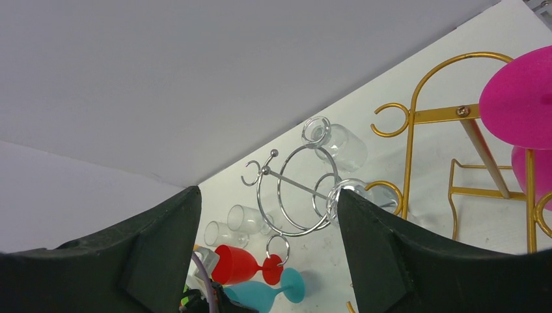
To move the gold rack at 465,113 toward the middle of the image, do I slide it left or right?
left
If the left half of the photo were blacked out, could you still see the gold bar at 472,130?
yes
